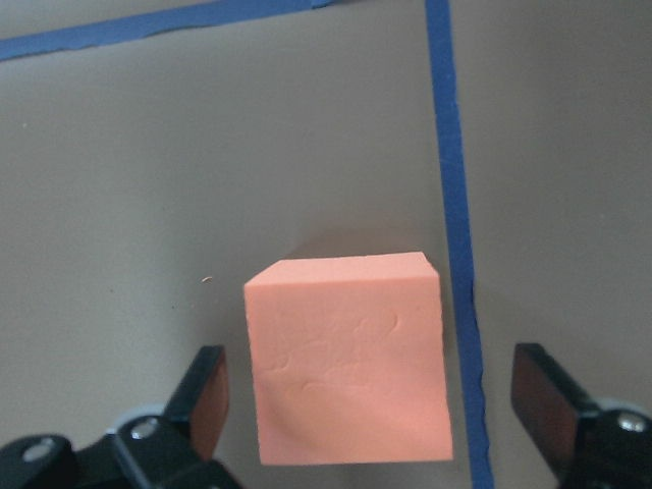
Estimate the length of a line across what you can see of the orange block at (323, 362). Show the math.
Actual span ≈ 5.9 cm
Opposite edges: (253, 368), (442, 353)
Apparent span = √((442 - 253)² + (368 - 353)²) = 190 px
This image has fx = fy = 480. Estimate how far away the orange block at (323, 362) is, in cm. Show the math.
Distance from the camera = focal length × actual span / apparent span = 480 × 5.9 / 190 = 14.9 cm
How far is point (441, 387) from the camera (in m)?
0.15
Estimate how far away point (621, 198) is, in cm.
19.6
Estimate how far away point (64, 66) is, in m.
0.21
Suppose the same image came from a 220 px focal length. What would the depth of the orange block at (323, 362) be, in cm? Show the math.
Distance from the camera = focal length × actual span / apparent span = 220 × 5.9 / 190 = 6.8 cm
